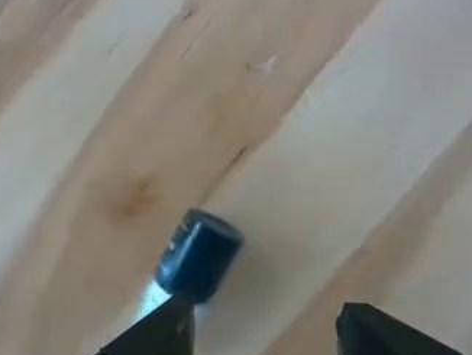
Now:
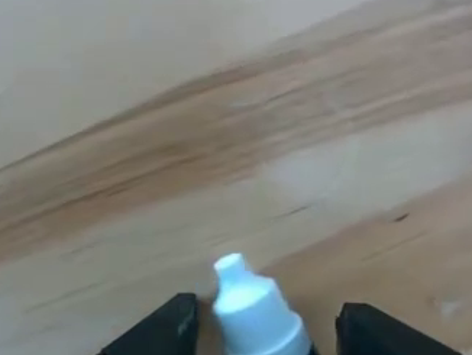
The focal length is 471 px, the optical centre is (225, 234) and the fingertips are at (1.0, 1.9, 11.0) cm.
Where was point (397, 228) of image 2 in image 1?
[191, 22]
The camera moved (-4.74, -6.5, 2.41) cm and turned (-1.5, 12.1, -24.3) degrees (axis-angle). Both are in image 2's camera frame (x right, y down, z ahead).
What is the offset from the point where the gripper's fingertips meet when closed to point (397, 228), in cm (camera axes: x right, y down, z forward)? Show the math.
In image 1: (191, 22)
Lens distortion: small
With the camera's turn undone = (191, 22) rotated by (1.5, -12.1, 24.3) degrees = (188, -13)
Disparity in y = -13 - 228 = -241 px
Pixels from centre = -13 - 234 = -247 px
Depth = (focal length × move down - pixels from centre × move ahead) / disparity = (471 × (-6.5) - (-247) × 2.41) / (-241) = (-3061.5 - (-595.27)) / (-241) = -2466.23 / (-241) = 10.2 cm
Right of the camera = (x - centre x) × depth / focal length = (397 - 225) × 10.2 / 471 = 3.7 cm
Down from the camera = (y - centre y) × depth / focal length = (228 - 234) × 10.2 / 471 = -0.1 cm
Offset = (right, down, depth) - fingertips = (3.7, -0.1, 10.2) - (1.0, 1.9, 11.0) = (2.7, -2.0, -0.8) cm
Would closing now pinch that exact spot? no
